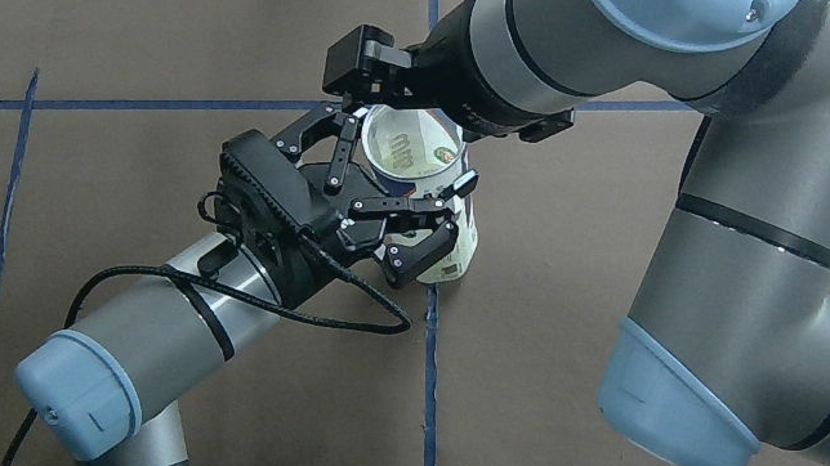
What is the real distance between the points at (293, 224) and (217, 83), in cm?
42.2
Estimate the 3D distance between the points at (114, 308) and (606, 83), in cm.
33.4
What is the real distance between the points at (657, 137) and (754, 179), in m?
0.524
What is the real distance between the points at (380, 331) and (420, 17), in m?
0.334
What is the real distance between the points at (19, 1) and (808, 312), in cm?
85.4
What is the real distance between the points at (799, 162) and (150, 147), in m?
0.675
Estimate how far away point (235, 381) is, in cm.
80.0
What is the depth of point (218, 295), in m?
0.559
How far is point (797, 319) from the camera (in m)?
0.380
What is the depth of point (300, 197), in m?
0.533
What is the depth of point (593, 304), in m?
0.825
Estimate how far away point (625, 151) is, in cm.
88.6
